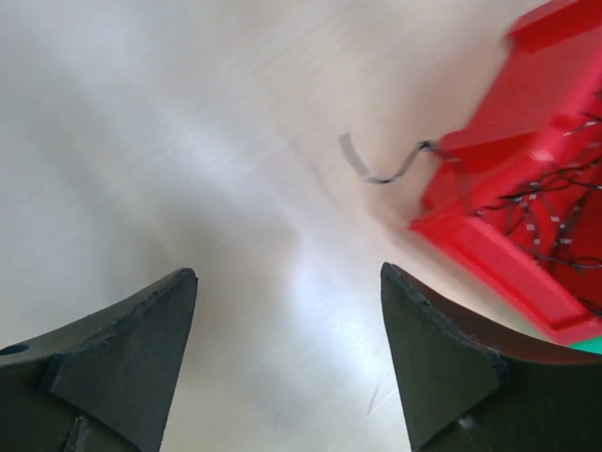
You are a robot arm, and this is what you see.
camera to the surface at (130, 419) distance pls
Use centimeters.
9.2 centimeters
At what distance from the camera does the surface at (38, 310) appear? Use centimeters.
16.9 centimeters
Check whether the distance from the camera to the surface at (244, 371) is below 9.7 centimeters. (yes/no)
No
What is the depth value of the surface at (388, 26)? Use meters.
0.216 meters
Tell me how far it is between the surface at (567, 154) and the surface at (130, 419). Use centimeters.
27.9 centimeters
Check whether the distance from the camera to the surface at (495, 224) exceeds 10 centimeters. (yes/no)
Yes
